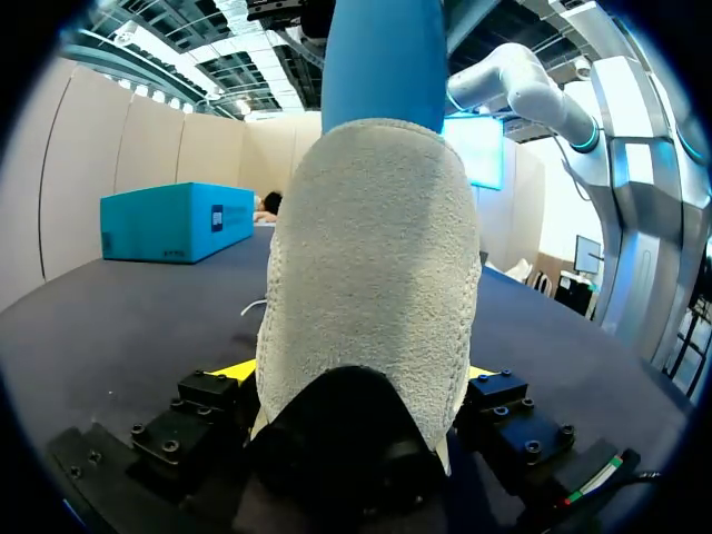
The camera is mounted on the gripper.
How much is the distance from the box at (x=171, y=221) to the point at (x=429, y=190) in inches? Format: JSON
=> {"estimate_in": 16.6}
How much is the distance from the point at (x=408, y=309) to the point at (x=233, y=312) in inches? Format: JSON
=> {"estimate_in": 7.9}
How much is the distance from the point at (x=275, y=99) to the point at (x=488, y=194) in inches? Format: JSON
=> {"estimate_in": 183.5}
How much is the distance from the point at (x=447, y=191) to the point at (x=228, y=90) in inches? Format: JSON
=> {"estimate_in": 222.8}
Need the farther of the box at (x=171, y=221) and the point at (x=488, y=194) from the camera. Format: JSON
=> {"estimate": "point at (x=488, y=194)"}
